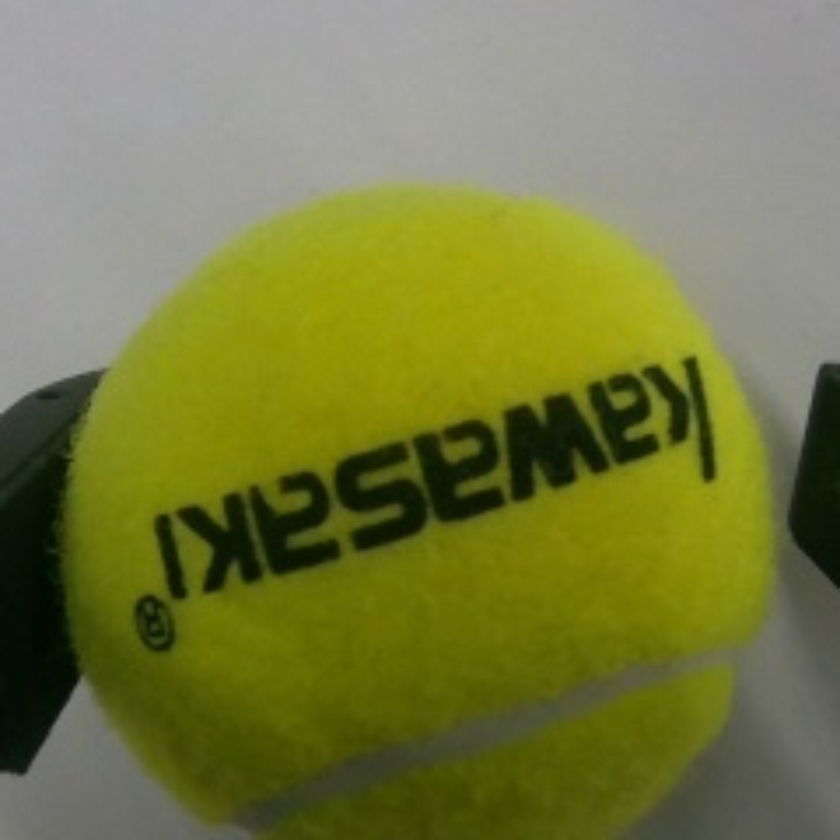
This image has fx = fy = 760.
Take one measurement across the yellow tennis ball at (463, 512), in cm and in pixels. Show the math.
Physical size ≈ 6.3 cm
Edges: (64, 512), (768, 512)
Apparent size = 768 − 64 = 704 px
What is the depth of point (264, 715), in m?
0.063
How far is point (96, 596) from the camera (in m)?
0.067
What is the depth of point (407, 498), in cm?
6.1
